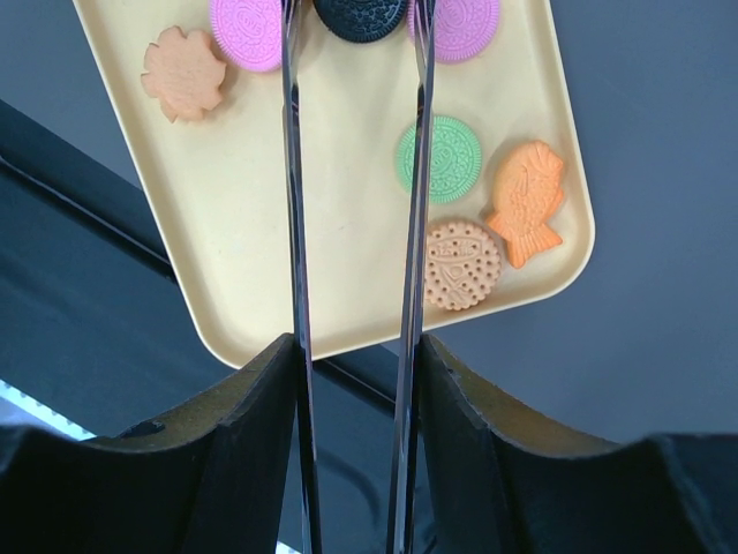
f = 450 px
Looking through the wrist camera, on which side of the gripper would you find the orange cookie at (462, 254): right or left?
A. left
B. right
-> B.
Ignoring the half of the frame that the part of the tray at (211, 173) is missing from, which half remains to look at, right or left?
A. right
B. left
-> B.
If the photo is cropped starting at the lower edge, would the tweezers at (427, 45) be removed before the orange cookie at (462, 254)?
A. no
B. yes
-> A.
